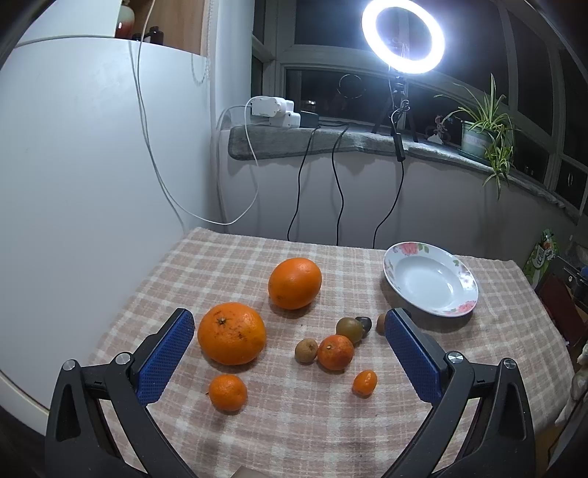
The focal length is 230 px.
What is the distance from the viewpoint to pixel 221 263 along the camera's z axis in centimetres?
36.8

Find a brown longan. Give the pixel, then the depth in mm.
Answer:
(305,350), 220 mm

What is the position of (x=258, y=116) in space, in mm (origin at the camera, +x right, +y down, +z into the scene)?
(-82, -336, 519)

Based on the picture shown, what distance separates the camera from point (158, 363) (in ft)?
0.218

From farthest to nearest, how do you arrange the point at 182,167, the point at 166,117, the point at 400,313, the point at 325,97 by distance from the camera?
the point at 325,97 → the point at 182,167 → the point at 166,117 → the point at 400,313

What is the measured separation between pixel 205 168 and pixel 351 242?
0.437 metres

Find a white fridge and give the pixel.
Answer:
[74, 183]

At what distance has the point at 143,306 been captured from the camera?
0.898 feet

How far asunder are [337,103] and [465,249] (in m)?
0.994

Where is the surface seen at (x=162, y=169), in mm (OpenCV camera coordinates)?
(-229, -135, 343)

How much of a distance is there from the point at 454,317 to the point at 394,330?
276mm

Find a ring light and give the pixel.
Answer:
[403,35]

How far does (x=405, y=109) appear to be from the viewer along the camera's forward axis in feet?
1.505

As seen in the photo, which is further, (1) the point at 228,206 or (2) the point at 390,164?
(1) the point at 228,206

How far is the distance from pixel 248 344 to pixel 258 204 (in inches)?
17.69

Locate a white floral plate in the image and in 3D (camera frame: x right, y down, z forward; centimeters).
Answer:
(431, 279), at (24.1, 5.9, 32.9)

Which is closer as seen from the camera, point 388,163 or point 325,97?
point 388,163

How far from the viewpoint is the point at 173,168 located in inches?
14.75

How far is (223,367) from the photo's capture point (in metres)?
0.214

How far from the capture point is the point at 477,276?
0.339 metres

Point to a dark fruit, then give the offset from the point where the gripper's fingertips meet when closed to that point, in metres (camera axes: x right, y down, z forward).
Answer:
(364,324), offset (0.091, 0.061, 0.121)

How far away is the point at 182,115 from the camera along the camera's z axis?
0.362 meters
